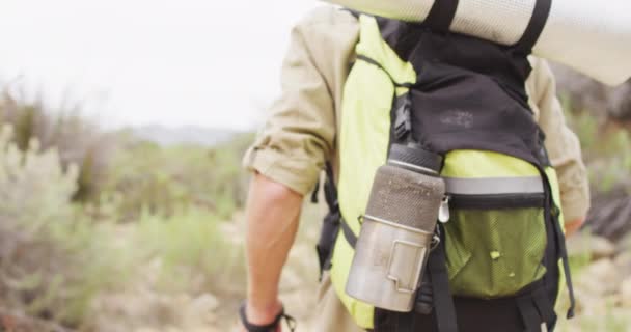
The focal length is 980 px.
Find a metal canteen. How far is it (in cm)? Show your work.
Location: (398, 229)
Edges: (377, 306), (418, 150)
Size in the image = √((418 − 377)² + (306 − 150)²) = 161 px
True size ≈ 24.6 cm
Distance from the camera = focal length × true size / size in the image = 980 × 24.6 / 161 = 149.7 cm
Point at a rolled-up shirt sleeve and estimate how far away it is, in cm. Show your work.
Location: (297, 119)
Edges: (286, 186), (311, 22)
Size in the image = √((311 − 286)² + (186 − 22)²) = 166 px
True size ≈ 28.6 cm
Distance from the camera = focal length × true size / size in the image = 980 × 28.6 / 166 = 168.8 cm
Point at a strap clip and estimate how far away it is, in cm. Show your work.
Location: (403, 117)
Edges: (400, 139), (406, 94)
Size in the image = √((406 − 400)² + (139 − 94)²) = 45 px
True size ≈ 7.1 cm
Distance from the camera = focal length × true size / size in the image = 980 × 7.1 / 45 = 154.6 cm
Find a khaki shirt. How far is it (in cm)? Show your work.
Location: (322, 106)
Edges: (278, 100), (577, 143)
Size in the image = √((577 − 278)² + (143 − 100)²) = 302 px
True size ≈ 52.4 cm
Distance from the camera = focal length × true size / size in the image = 980 × 52.4 / 302 = 170.0 cm
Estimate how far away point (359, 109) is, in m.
1.590
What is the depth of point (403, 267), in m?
1.503
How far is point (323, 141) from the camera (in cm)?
170.6
